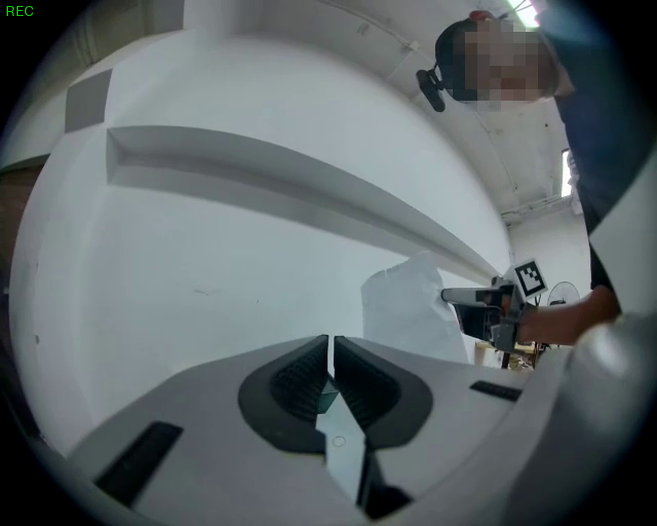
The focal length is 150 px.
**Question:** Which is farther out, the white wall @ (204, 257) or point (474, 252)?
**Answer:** Point (474, 252)

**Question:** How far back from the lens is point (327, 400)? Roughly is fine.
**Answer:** About 34 centimetres

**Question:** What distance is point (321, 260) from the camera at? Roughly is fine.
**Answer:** About 55 centimetres

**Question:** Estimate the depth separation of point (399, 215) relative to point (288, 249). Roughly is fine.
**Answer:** About 15 centimetres

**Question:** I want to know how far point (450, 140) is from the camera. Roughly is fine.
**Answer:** About 131 centimetres

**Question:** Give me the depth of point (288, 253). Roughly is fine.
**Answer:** About 51 centimetres

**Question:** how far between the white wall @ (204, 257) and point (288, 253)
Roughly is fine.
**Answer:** About 27 centimetres

